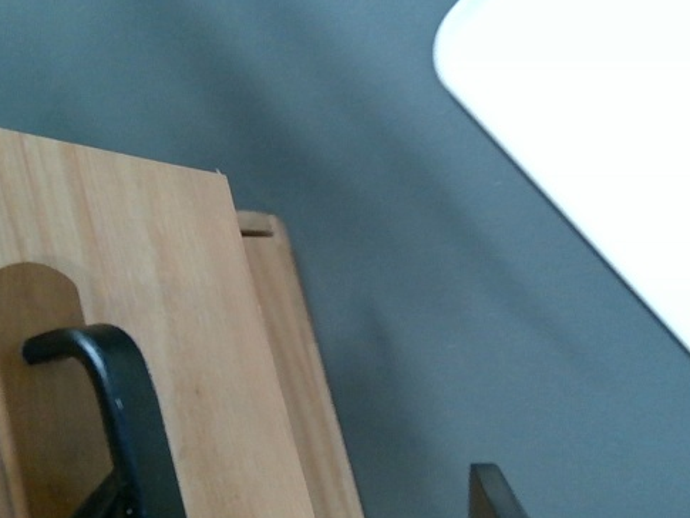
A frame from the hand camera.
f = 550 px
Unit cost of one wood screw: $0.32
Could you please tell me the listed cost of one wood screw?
$0.32

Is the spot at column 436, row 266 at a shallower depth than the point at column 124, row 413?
no

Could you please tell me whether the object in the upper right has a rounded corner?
Yes, it does.

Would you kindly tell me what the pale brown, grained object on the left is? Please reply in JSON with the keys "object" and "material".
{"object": "box-like or board-like item with a flat top", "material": "wood"}

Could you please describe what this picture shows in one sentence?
A close view of a grey surface with a light wooden object and a curved black piece at the lower left, a white object with a rounded corner at the upper right, and a small dark tip at the bottom edge.

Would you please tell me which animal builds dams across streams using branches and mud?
The beaver.

